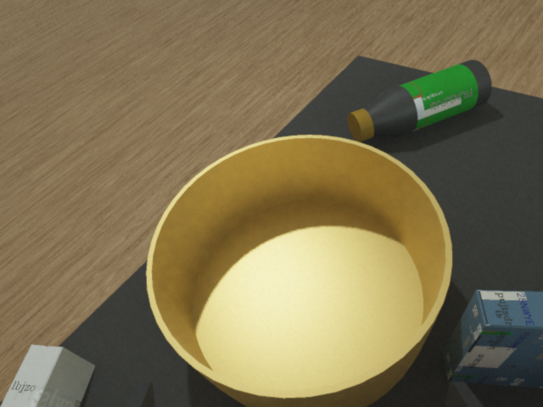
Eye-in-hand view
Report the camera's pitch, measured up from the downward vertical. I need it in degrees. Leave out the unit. 40
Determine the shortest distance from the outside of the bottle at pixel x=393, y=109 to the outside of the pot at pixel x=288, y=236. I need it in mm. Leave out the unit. 63
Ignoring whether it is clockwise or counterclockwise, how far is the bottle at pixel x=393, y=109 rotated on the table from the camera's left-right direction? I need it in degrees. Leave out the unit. 19
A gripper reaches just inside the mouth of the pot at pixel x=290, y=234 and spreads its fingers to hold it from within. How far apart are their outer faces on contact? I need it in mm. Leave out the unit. 182
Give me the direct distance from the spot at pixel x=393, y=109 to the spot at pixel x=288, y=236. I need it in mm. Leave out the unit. 155
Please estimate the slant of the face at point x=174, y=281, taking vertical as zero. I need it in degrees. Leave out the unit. 2
